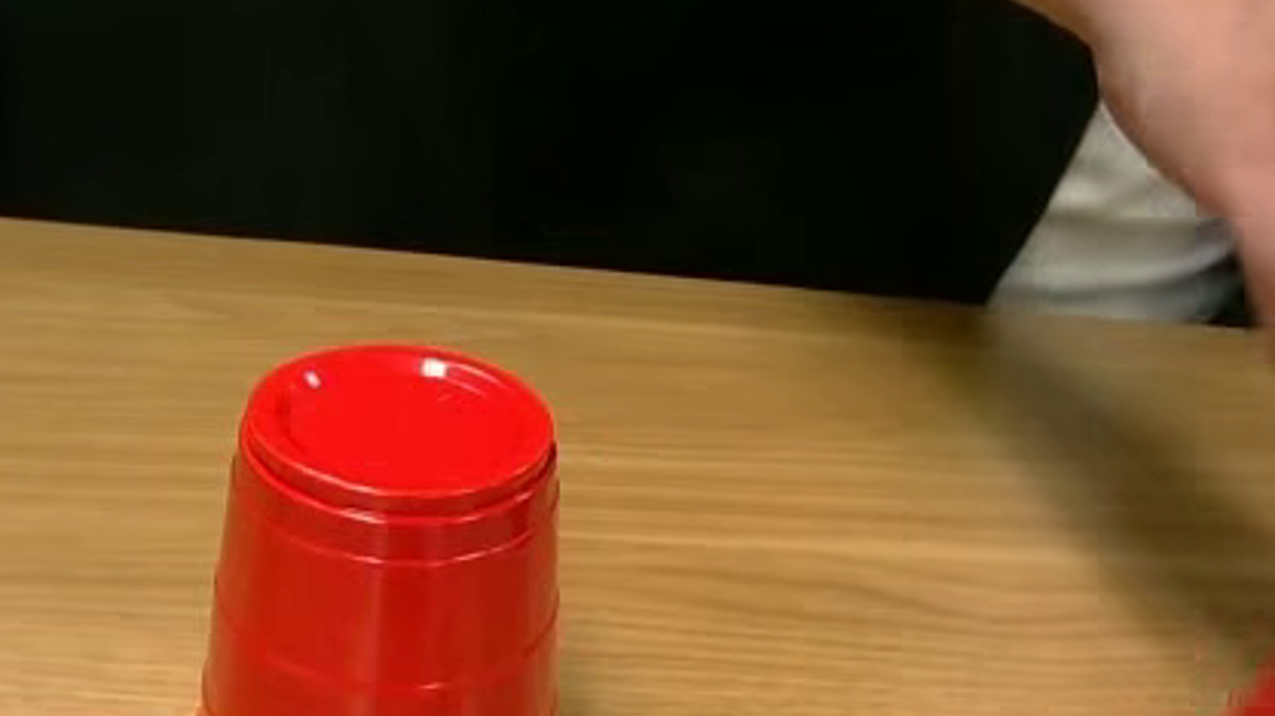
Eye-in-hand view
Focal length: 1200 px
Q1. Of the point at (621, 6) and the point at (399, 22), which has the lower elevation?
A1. The point at (399, 22) is lower.

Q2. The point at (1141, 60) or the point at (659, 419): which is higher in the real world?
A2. The point at (1141, 60) is higher.

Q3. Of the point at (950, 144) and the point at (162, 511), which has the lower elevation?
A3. It's the point at (162, 511).

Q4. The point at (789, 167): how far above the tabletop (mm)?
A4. It's 51 millimetres up.

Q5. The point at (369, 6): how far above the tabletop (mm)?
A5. It's 105 millimetres up.

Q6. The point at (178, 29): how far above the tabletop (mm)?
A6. Its height is 82 millimetres.

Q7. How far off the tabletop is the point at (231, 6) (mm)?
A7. Its height is 97 millimetres.

